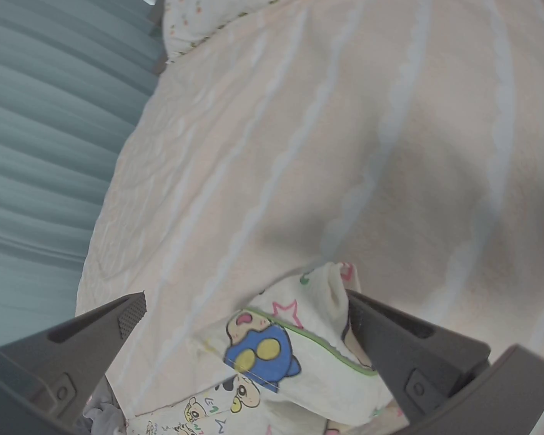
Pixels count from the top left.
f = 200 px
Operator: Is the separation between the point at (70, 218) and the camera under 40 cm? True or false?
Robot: False
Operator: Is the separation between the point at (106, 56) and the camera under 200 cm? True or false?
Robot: True
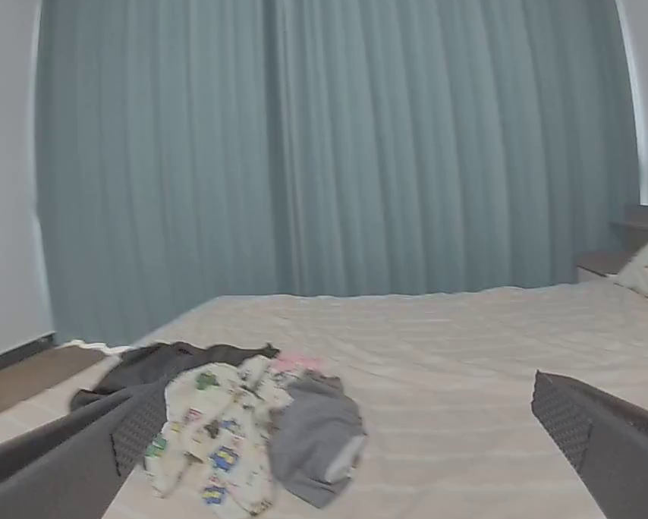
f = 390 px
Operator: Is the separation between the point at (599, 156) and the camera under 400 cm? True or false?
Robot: True
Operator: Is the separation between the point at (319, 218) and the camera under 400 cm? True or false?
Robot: True
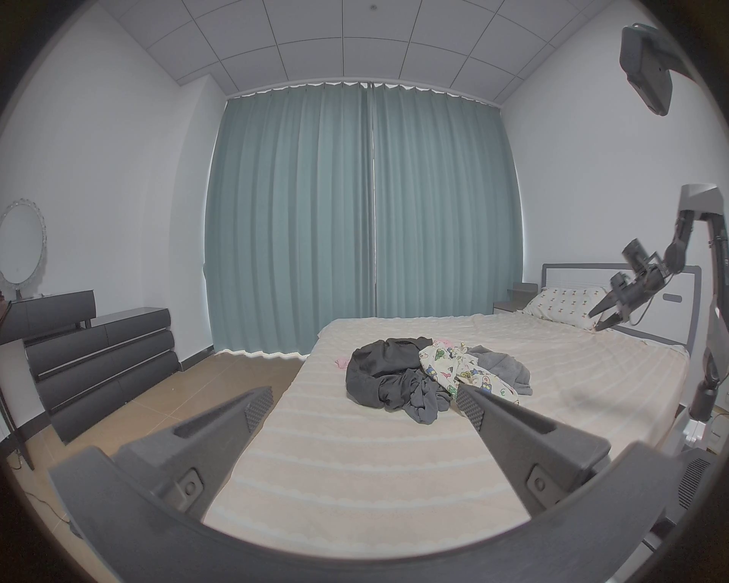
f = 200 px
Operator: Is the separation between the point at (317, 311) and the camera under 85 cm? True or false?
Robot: False
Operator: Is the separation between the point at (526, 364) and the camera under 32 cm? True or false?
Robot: False
